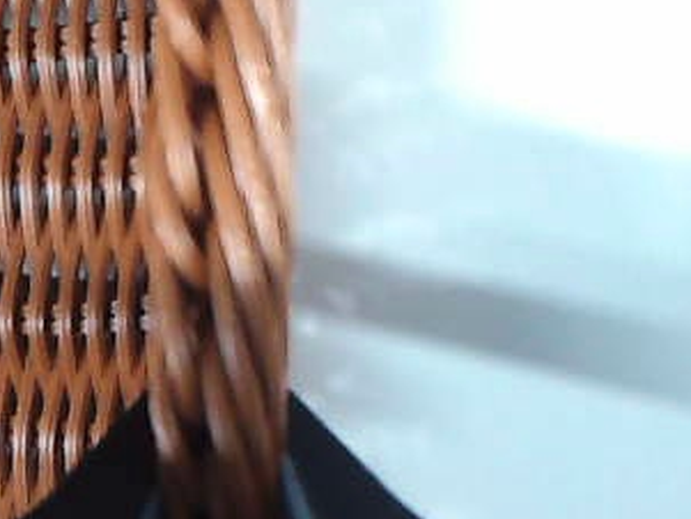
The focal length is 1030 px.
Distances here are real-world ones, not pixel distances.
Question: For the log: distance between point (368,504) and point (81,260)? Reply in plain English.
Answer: 10.3cm

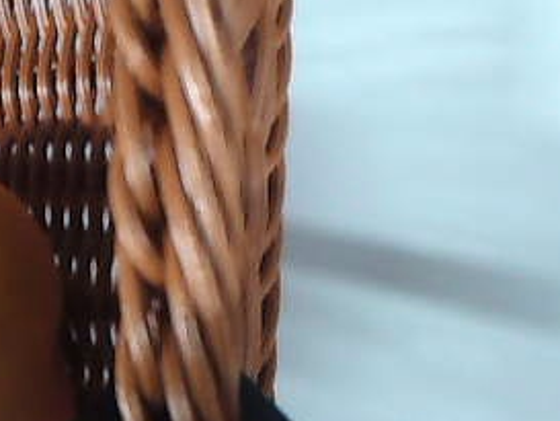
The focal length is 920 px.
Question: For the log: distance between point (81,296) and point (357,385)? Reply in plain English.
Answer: 7.6cm

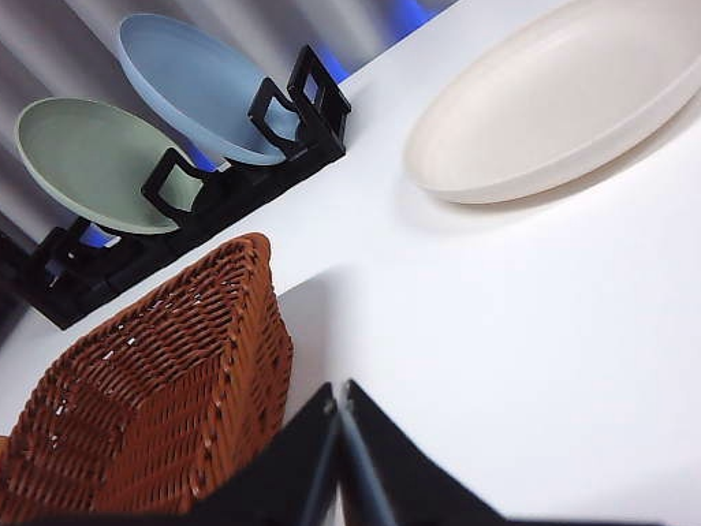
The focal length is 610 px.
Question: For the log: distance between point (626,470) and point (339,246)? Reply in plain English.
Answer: 27.6cm

